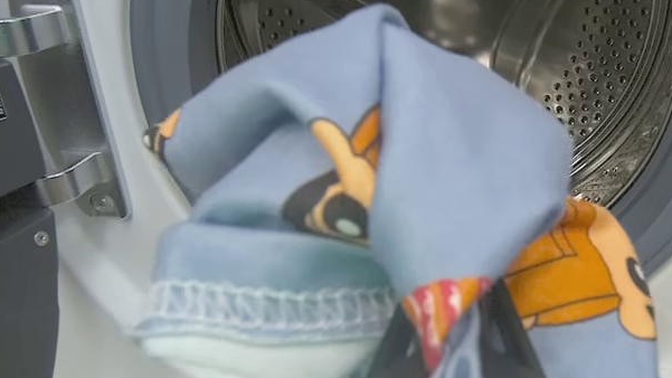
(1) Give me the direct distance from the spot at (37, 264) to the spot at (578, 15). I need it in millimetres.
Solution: ~485 mm
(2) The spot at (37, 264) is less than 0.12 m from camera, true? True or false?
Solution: False
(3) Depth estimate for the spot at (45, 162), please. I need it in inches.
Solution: ~11.4 in
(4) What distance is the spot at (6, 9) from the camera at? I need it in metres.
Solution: ~0.283 m
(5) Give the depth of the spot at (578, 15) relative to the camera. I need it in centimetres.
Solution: ~51.6 cm
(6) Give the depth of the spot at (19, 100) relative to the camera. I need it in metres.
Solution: ~0.274 m
